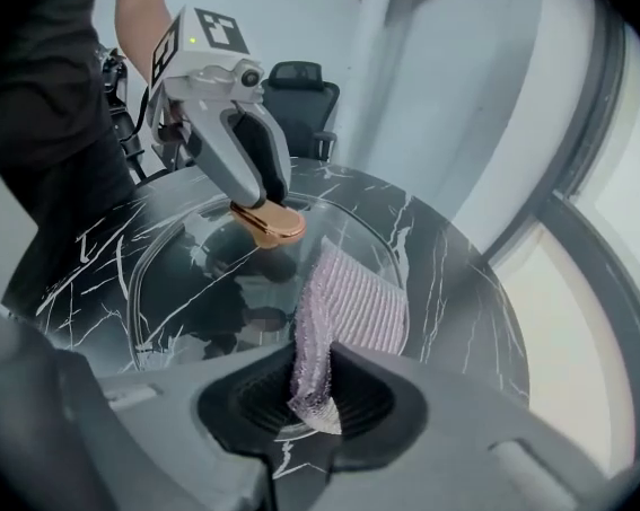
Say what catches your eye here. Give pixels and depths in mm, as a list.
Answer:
- grey ribbed cloth (350, 300): 125 mm

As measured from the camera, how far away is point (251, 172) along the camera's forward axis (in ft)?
0.373

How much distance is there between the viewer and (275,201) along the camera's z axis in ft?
0.472

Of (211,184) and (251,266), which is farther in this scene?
(211,184)

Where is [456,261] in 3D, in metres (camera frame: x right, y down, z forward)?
(0.240, 0.010, 0.253)

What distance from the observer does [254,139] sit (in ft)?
0.462

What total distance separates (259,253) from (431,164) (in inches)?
22.06

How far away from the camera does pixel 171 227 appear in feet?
0.647

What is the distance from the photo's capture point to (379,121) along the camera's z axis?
0.755 metres

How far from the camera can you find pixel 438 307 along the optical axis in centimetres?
18.1

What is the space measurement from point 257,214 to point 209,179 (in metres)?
0.289

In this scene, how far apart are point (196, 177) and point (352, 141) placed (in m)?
0.758

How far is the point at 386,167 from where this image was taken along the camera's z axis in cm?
71.5

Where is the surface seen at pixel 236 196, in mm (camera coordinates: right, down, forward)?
(-63, -44, 116)

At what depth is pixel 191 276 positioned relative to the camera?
0.506 feet

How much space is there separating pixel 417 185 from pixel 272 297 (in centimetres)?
58.6

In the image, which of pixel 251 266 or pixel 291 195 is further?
pixel 291 195

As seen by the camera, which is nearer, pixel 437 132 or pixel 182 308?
pixel 182 308
